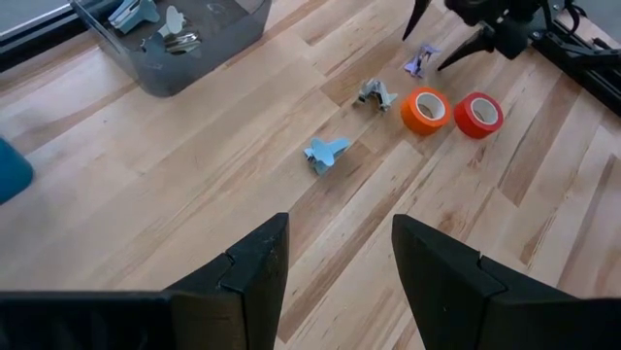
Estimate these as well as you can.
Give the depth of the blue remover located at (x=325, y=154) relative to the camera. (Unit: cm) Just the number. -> 36
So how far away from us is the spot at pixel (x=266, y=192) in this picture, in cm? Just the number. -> 35
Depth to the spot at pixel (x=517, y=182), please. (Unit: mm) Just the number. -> 443
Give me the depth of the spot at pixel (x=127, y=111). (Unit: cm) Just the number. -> 35
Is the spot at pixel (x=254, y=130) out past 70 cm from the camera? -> No.
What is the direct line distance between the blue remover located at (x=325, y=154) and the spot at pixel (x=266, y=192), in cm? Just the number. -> 8
